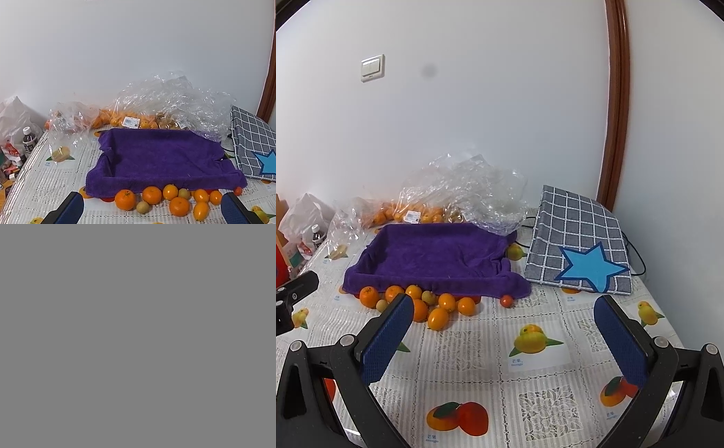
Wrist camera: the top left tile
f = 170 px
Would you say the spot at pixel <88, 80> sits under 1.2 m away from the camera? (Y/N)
Y.
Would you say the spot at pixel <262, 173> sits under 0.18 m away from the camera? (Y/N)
N.
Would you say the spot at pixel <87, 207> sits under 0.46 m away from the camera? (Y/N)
Y.
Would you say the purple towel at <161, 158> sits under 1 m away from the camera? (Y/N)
Y.
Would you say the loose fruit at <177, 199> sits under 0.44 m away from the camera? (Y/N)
Y.
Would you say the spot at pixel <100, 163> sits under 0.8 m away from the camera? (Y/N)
Y.
